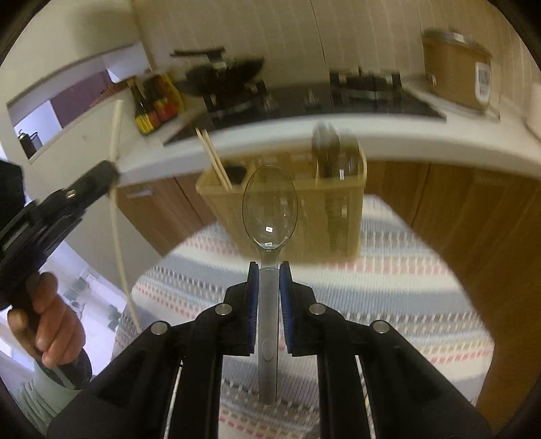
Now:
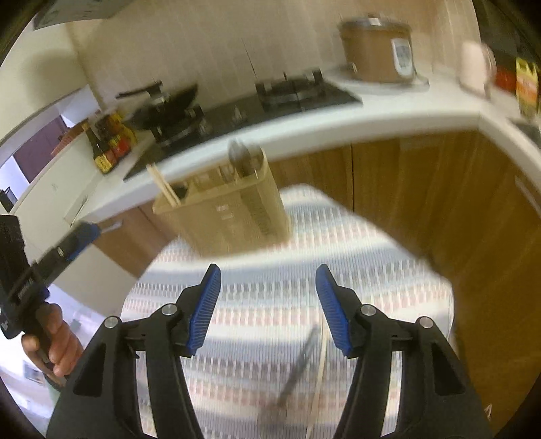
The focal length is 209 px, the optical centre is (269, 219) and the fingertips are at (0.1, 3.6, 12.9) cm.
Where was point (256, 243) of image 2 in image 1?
[317, 255]
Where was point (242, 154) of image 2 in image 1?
[330, 146]
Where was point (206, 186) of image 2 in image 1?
[270, 174]
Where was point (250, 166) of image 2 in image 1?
[335, 163]
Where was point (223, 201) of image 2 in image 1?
[298, 197]
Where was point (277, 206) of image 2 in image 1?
[359, 218]
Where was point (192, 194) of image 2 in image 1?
[252, 180]
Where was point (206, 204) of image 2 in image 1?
[272, 196]
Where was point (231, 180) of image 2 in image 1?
[306, 172]
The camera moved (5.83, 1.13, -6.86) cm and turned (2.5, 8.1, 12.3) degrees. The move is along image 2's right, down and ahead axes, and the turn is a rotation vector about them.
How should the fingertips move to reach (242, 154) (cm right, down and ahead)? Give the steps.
Same point in image 1: (330, 146)
Lens distortion: too large to triangulate
Estimated depth ≈ 29.5 cm
Right of the camera ≈ -4.0 cm
Down from the camera ≈ -9.6 cm
Offset = (right, down, depth) - fingertips = (-4.0, -9.6, 29.5) - (0.1, 3.6, 12.9) = (-4.1, -13.2, 16.6) cm
Between the fingers? no
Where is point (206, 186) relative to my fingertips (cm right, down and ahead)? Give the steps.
Same point in image 1: (270, 174)
Lens distortion: too large to triangulate
Estimated depth ≈ 33.9 cm
Right of the camera ≈ -10.8 cm
Down from the camera ≈ -5.6 cm
Offset = (right, down, depth) - fingertips = (-10.8, -5.6, 33.9) - (0.1, 3.6, 12.9) = (-10.9, -9.2, 21.0) cm
Between the fingers? no
